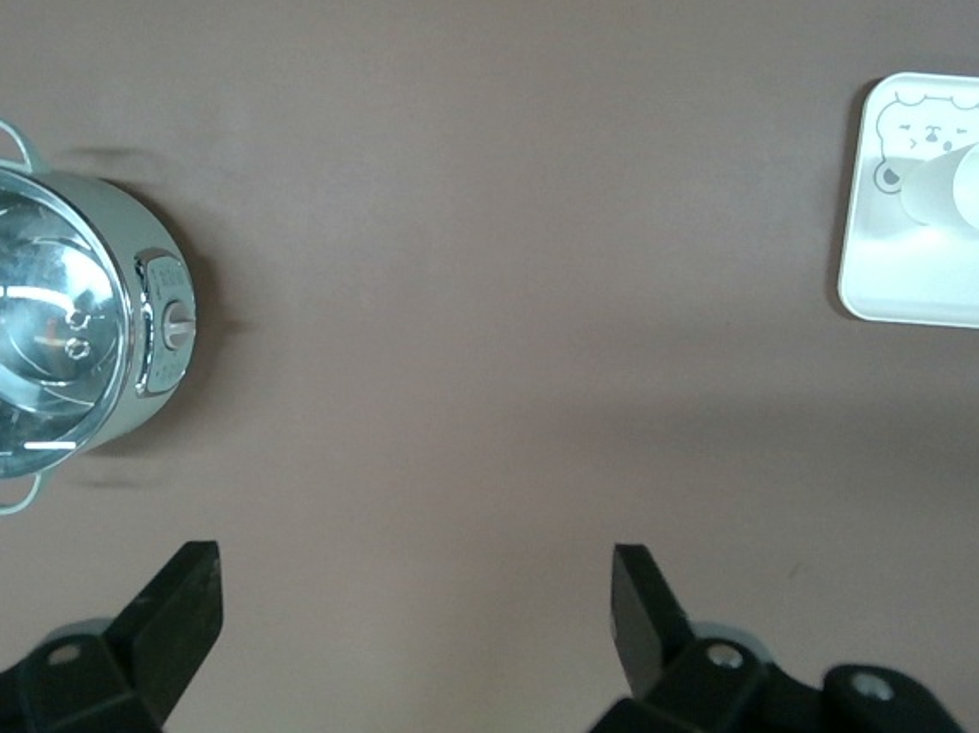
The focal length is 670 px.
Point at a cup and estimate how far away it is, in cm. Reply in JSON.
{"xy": [954, 192], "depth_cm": 51.9}
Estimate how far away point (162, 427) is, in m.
0.644
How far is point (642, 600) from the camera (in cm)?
12.5
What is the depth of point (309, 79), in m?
0.602
